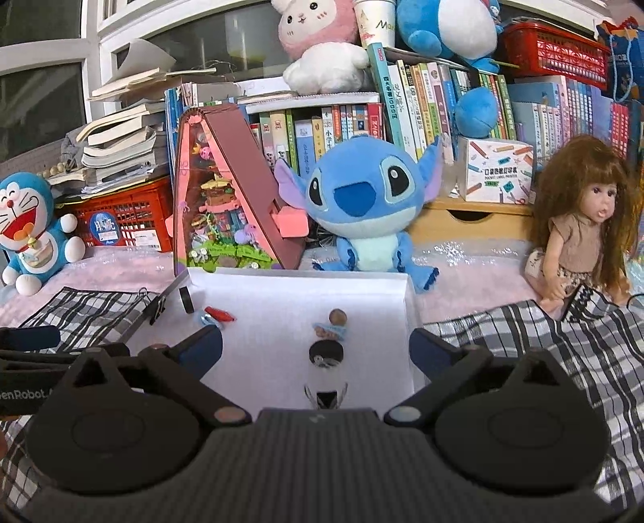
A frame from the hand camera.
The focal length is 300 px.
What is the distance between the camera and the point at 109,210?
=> 48.7 cm.
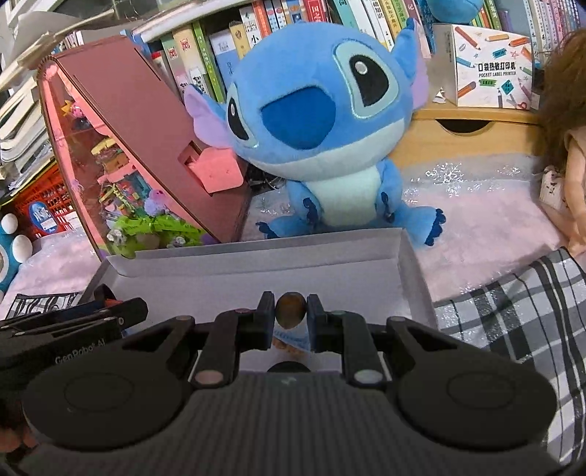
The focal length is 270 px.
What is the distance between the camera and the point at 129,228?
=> 25.1 cm.
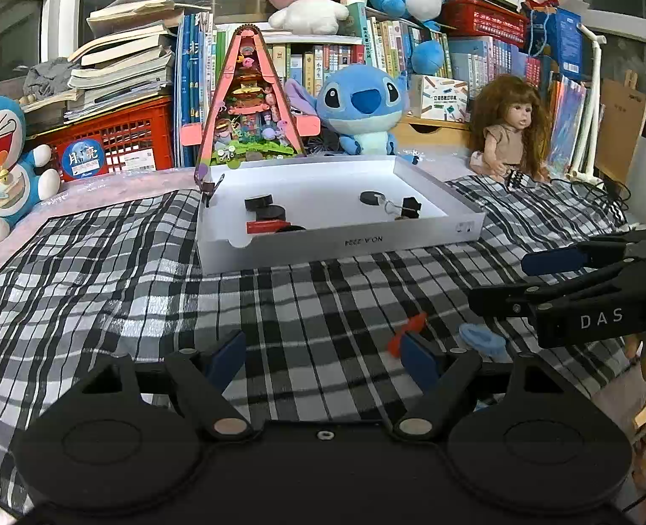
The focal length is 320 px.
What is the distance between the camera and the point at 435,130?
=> 59.6 cm.
